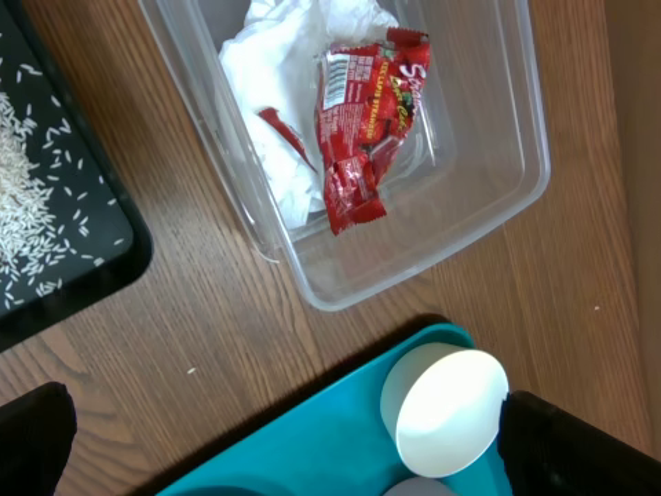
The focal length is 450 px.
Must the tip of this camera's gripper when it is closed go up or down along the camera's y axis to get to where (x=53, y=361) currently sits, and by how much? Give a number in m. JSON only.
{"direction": "down", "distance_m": 0.043}

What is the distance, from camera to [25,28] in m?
0.239

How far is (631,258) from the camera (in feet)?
1.759

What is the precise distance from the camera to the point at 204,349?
0.333 meters

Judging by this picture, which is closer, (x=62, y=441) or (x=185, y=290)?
(x=62, y=441)

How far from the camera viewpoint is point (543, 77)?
42.3 centimetres

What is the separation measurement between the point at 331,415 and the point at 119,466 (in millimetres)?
177

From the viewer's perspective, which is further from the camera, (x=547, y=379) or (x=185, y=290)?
(x=547, y=379)

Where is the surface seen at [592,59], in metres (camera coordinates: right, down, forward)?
(0.246, -0.177, 0.444)

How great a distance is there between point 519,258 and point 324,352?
0.727 ft

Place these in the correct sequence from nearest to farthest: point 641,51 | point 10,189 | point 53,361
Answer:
point 10,189 → point 53,361 → point 641,51

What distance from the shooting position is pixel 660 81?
1.423 feet

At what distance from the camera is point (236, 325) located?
340mm

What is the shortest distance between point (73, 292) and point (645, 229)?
0.559m

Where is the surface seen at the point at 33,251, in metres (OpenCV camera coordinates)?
(-0.187, 0.002, 0.265)

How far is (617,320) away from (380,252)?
1.298 ft

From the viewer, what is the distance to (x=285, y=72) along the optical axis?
281 mm

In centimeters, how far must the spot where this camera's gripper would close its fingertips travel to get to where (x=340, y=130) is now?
22.0

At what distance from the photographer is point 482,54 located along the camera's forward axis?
0.308m

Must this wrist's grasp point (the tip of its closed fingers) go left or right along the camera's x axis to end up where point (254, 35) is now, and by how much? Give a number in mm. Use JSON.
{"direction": "left", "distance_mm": 35}

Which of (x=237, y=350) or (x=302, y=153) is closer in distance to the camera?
(x=302, y=153)

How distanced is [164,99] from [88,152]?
5.9cm

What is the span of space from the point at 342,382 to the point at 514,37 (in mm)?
282

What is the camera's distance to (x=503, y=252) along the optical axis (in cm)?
44.8

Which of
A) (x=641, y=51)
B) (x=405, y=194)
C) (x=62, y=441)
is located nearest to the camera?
(x=62, y=441)

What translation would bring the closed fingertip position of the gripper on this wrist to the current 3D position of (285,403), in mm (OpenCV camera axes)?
(-29, 97, 281)

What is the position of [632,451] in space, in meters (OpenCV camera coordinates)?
(0.045, 0.031, 0.071)
